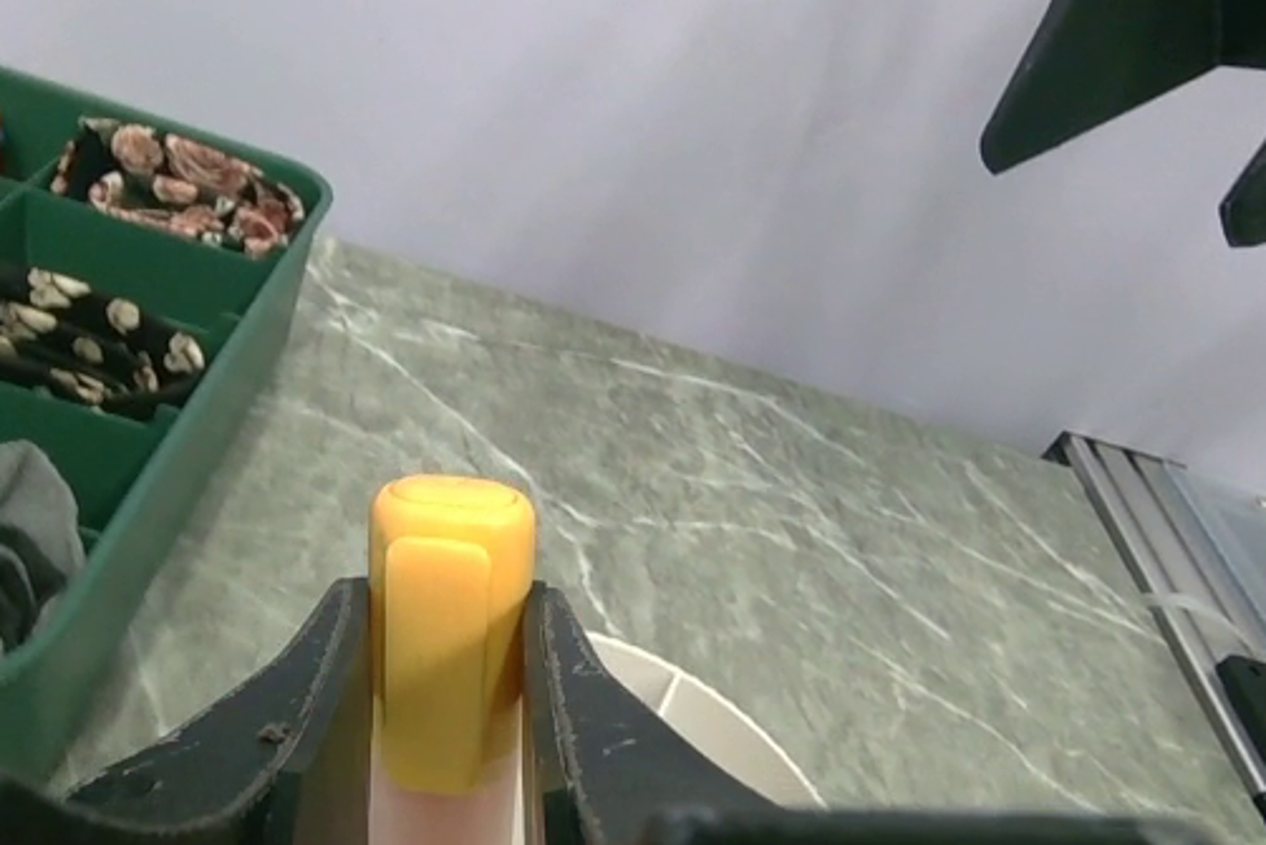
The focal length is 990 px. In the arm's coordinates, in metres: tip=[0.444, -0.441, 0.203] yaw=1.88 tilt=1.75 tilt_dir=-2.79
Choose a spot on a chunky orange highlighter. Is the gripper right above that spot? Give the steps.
Chunky orange highlighter: at (455, 536)
Where the gripper would land: (459, 607)
Offset right in the image ~ -0.005 m
Offset up in the image ~ -0.006 m (as if seen from straight overhead; perspective puts the point's pixel above the landing spot)
Image right, in the arm's axes = (cos(yaw), sin(yaw)) = (cos(1.88), sin(1.88)) = (-0.304, 0.953)
Image up, in the arm's axes = (-sin(yaw), cos(yaw)) = (-0.953, -0.304)
Move = offset right * image right + offset up * image up = -0.005 * (-0.304, 0.953) + (-0.006) * (-0.953, -0.304) = (0.007, -0.003) m
New position = tip + move = (0.444, -0.441) + (0.007, -0.003) = (0.451, -0.444) m
Distance to move = sqrt(0.007**2 + (-0.003)**2) = 0.008 m
Lined up (within 0.02 m)? 0.008 < 0.02, so yes
